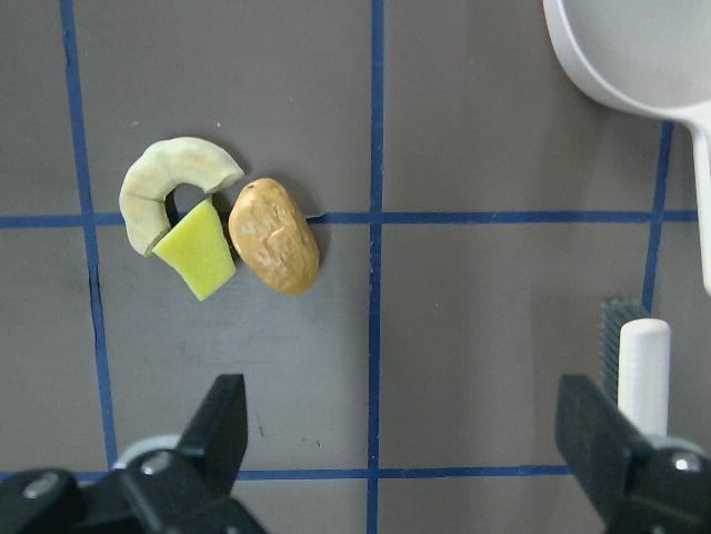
Distance of the point at [191, 167] from the lens?
Answer: 15.6 in
Find the distance between the point at [191, 167] and the point at [563, 401].
Answer: 13.3 in
What distance is the point at [46, 304] from the camera at?
Answer: 17.0 in
Depth difference? the point at [477, 455] vs. the point at [621, 107].
Answer: 2.7 in
camera to the point at [360, 71] distance pls
Answer: 16.1 in
Tell me the distance from the camera to the point at [694, 407].
Answer: 18.1 in
How far away from the viewer does the point at [563, 401] sit?
Answer: 5.3 in
